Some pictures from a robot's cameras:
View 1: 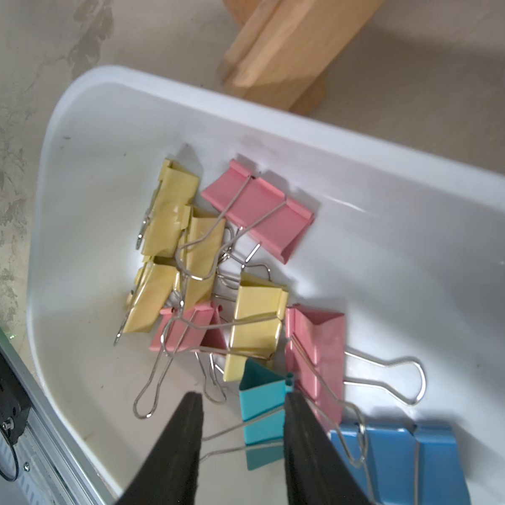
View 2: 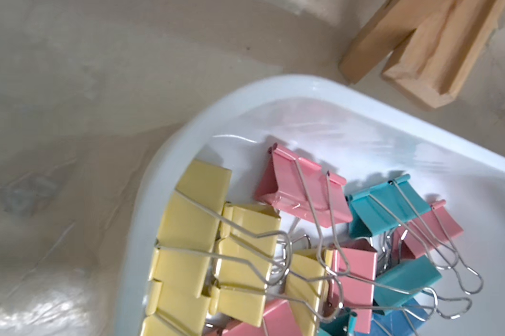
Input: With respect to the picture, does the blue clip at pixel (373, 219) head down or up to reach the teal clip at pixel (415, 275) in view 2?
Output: Down.
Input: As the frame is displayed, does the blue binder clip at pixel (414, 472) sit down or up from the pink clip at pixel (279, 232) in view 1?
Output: Down.
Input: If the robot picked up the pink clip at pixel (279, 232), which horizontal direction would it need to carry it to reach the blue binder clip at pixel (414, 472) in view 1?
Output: Right.
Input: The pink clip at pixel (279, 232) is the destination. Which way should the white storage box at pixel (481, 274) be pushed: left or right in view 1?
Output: Left.
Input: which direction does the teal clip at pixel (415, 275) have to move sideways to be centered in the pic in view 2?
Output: Left.
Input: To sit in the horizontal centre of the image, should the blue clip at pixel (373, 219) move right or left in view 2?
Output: Left.
